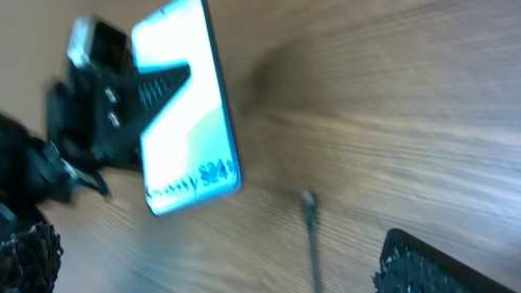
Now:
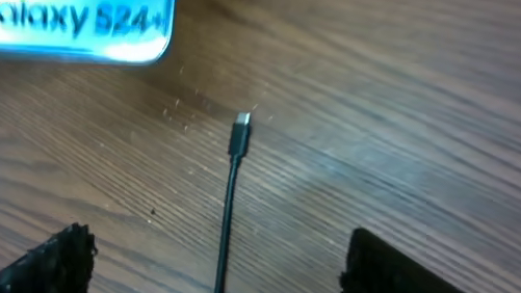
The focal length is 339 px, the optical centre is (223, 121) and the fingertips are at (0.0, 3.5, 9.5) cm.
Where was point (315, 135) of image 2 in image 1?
[361, 198]
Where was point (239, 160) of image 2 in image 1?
[311, 225]
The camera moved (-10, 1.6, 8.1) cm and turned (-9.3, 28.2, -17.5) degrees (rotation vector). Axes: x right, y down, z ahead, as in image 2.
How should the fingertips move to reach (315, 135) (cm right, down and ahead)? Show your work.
Match in image 1: (361, 198)
Lens distortion: small
Corrected for the turn = (361, 198) rotated by (9.3, -28.2, 17.5) degrees = (169, 149)
Disparity in x = 169 - 315 = -146 px
Pixels from centre = 169 - 223 = -54 px
Depth = (focal length * move right - pixels from centre * move ahead) / disparity = (339 * (-10) - (-54) * 8.1) / (-146) = (-3390 - (-437.4)) / (-146) = -2952.6 / (-146) = 20.2 cm
Right of the camera = (x - centre x) * depth / focal length = (315 - 223) * 20.2 / 339 = 5.5 cm
Down from the camera = (y - centre y) * depth / focal length = (135 - 121) * 20.2 / 339 = 0.8 cm
From the fingertips = (right, down, depth) - fingertips = (5.5, 0.8, 20.2) - (0.0, 3.5, 9.5) = (5.5, -2.7, 10.7) cm
Is that point where the fingertips would close? no
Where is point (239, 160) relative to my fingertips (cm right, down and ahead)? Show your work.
Match in image 1: (311, 225)
Lens distortion: small
Corrected for the turn = (311, 225) rotated by (9.3, -28.2, 17.5) degrees = (116, 163)
Disparity in x = 116 - 239 = -123 px
Pixels from centre = 116 - 223 = -107 px
Depth = (focal length * move right - pixels from centre * move ahead) / disparity = (339 * (-10) - (-107) * 8.1) / (-123) = (-3390 - (-866.7)) / (-123) = -2523.3 / (-123) = 20.5 cm
Right of the camera = (x - centre x) * depth / focal length = (239 - 223) * 20.5 / 339 = 1.0 cm
Down from the camera = (y - centre y) * depth / focal length = (160 - 121) * 20.5 / 339 = 2.4 cm
From the fingertips = (right, down, depth) - fingertips = (1.0, 2.4, 20.5) - (0.0, 3.5, 9.5) = (1.0, -1.1, 11.0) cm
Is that point where the fingertips would close? no
